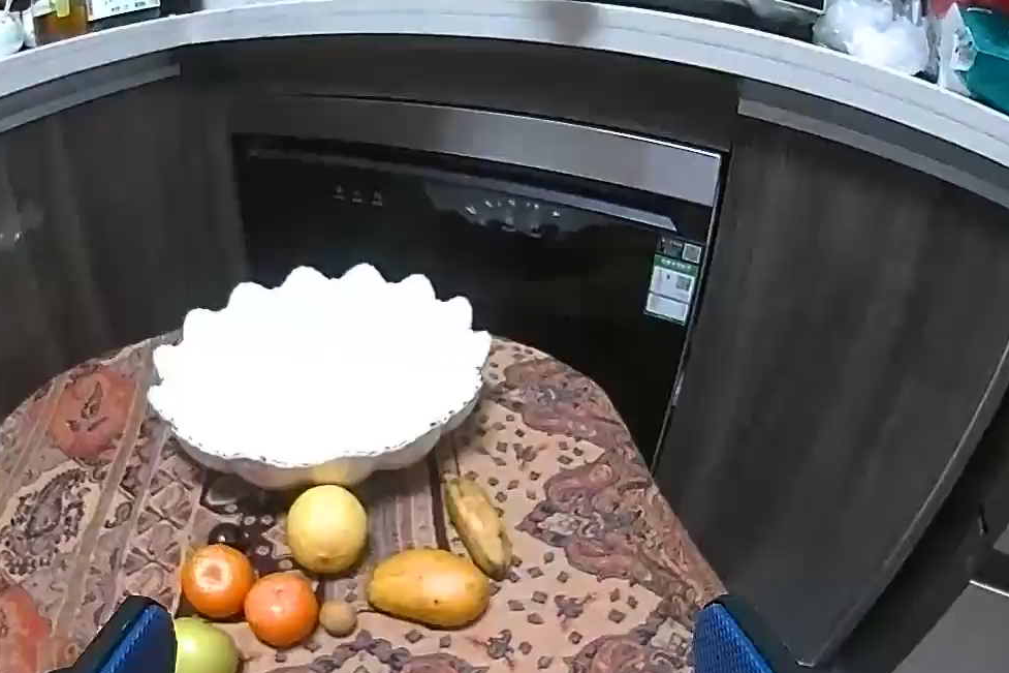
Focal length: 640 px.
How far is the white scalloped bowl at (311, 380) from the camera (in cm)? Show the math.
True size ≈ 27.7 cm
Opposite edges: (151, 386), (483, 366)
Apparent size = √((483 − 151)² + (386 − 366)²) = 333 px
Distance = focal length × true size ÷ apparent size = 640 × 27.7 ÷ 333 = 53.2 cm
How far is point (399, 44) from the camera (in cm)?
57.0
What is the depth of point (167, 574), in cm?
41.6
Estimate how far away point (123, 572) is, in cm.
41.3
